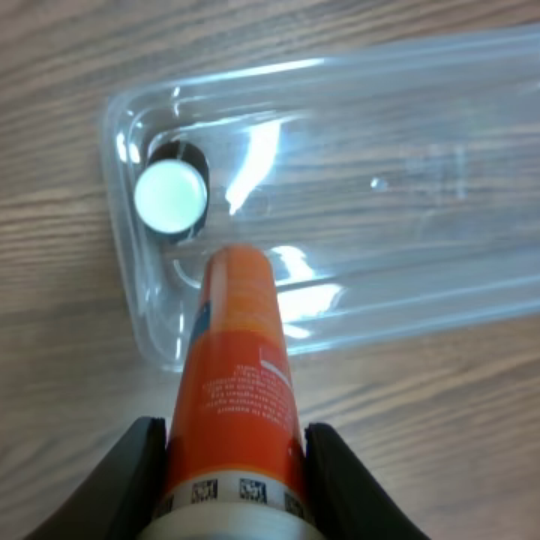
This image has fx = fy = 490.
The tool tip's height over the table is 23.1cm.
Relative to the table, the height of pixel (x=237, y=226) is 0.0cm.
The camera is 31.9cm above the table.
